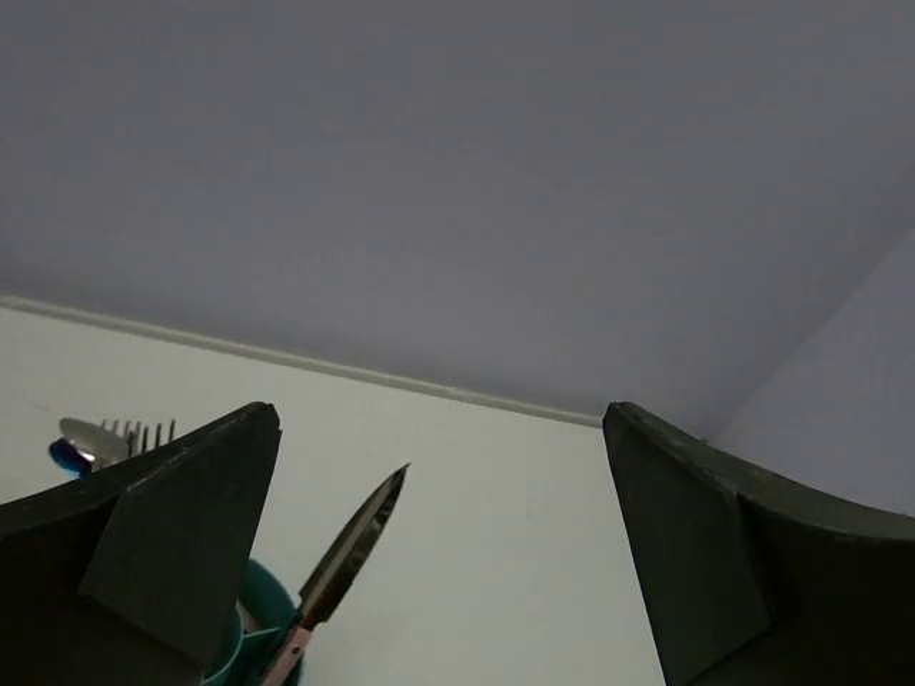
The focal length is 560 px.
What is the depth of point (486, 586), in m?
0.57
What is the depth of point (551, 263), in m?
0.75
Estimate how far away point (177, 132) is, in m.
0.55
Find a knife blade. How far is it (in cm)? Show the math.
Position in the image: (350, 550)
Edges: (318, 565), (350, 586)
Size in pixels = sqrt((350 - 318)^2 + (586 - 565)^2) = 38 px
Actual size: about 2.5 cm
Depth = focal length * actual size / size in pixels = 560 * 2.5 / 38 = 36.8 cm
